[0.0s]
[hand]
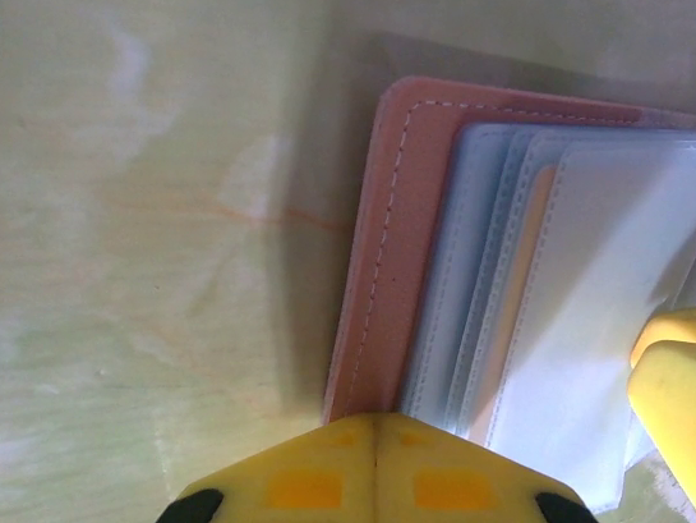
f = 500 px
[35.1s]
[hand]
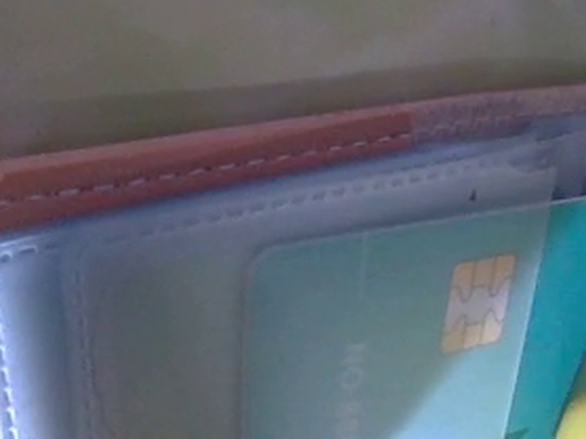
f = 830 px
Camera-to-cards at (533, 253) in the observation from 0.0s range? approximately 8.4 cm
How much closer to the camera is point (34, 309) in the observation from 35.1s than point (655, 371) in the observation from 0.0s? 3.3 cm
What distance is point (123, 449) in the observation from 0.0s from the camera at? approximately 7.5 cm
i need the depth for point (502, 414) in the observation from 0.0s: approximately 9.9 cm
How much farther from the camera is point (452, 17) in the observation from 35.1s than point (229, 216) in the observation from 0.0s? 2.1 cm
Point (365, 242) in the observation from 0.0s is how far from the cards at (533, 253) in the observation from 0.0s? approximately 3.0 cm
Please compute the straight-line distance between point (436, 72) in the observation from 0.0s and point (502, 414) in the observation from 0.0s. approximately 6.7 cm
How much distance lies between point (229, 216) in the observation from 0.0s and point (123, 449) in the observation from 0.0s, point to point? approximately 3.8 cm
